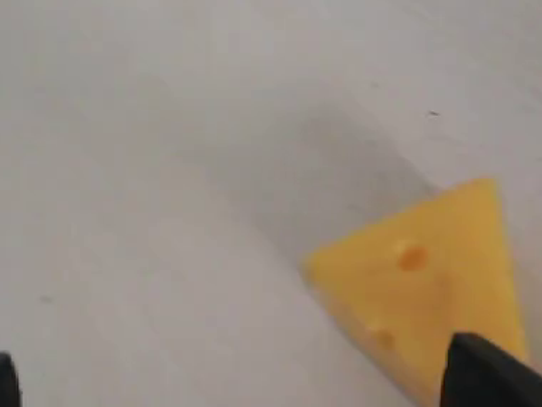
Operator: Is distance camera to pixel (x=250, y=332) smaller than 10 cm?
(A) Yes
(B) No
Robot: (B)
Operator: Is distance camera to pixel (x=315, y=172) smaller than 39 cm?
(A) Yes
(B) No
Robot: (A)
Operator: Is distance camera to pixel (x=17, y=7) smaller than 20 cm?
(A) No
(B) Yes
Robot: (A)
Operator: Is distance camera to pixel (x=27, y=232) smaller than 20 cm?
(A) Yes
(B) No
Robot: (B)
